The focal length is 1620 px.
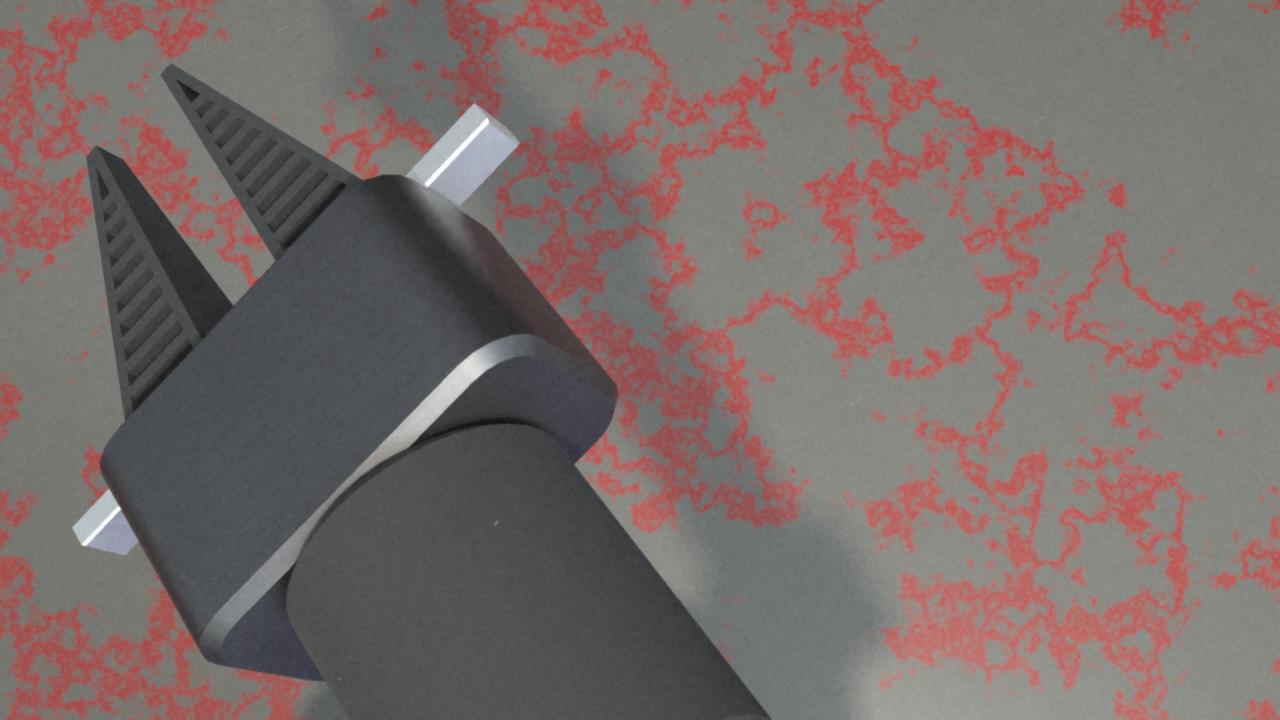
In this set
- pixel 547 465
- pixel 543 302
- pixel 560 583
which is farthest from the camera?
pixel 543 302

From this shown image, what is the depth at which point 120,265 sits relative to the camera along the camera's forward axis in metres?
0.345

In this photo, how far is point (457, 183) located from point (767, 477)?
3.915 feet

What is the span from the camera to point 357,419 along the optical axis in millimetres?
283

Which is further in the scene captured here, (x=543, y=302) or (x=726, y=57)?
(x=726, y=57)

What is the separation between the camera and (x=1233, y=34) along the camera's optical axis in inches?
62.12

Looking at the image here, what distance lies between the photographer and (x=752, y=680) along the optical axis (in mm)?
1460

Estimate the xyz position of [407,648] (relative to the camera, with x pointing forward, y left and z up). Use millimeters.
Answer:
(261, 37, -46)

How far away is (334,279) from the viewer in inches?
11.60

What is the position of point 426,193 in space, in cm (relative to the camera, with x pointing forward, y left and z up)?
(30.8, 4.1, 3.2)

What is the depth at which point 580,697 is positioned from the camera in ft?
0.815

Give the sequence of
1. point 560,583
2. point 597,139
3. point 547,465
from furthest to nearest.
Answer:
1. point 597,139
2. point 547,465
3. point 560,583

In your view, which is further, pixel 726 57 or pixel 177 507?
pixel 726 57

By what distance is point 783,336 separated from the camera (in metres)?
1.521

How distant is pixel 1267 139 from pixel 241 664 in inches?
57.26

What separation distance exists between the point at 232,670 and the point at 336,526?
4.123 feet

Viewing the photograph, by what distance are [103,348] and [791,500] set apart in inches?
25.92

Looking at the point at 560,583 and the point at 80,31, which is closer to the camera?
the point at 560,583

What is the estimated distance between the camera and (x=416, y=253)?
29.0 centimetres

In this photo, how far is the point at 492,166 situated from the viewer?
1.061 feet

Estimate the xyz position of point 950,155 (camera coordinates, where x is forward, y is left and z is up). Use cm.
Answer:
(155.5, -29.8, 19.6)

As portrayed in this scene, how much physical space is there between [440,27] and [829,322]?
1.560 ft
